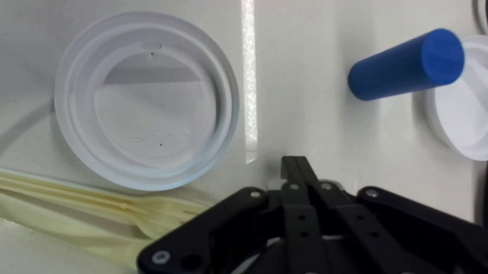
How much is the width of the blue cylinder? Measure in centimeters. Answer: 2.8
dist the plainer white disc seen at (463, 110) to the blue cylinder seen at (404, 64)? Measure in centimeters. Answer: 11.2
